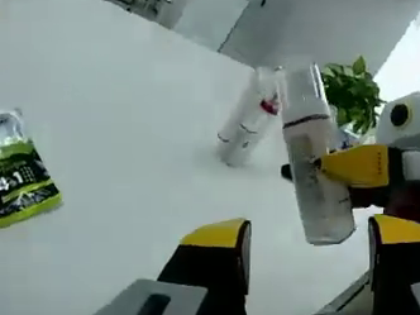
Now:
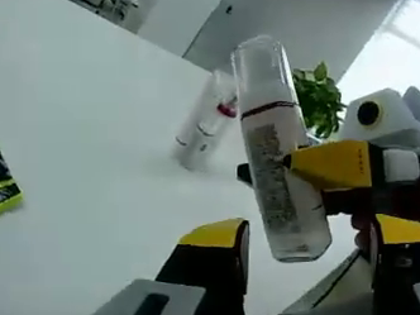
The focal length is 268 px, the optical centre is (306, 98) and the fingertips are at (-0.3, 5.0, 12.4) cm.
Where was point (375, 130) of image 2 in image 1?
[404, 131]
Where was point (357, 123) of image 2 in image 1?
[389, 123]
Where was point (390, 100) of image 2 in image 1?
[419, 103]
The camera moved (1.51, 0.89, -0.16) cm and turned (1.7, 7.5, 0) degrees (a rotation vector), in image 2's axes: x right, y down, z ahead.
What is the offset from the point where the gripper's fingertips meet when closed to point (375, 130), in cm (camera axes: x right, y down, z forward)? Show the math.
In image 1: (404, 131)
Lens distortion: too large to triangulate
Depth by eye ≈ 22.3 cm
Right of the camera ≈ 5.9 cm
Down from the camera ≈ 2.8 cm
Offset = (right, down, depth) − fingertips = (5.9, 2.8, 22.3) − (-0.3, 5.0, 12.4) = (6.2, -2.2, 9.9) cm
Between the fingers? no
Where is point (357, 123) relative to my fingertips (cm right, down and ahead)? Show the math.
In image 1: (389, 123)
Lens distortion: too large to triangulate
Depth by eye ≈ 23.8 cm
Right of the camera = (x − centre x) × depth / focal length = (357 − 306) × 23.8 / 268 = 4.5 cm
Down from the camera = (y − centre y) × depth / focal length = (123 − 98) × 23.8 / 268 = 2.2 cm
Offset = (right, down, depth) − fingertips = (4.5, 2.2, 23.8) − (-0.3, 5.0, 12.4) = (4.8, -2.8, 11.4) cm
Between the fingers? no
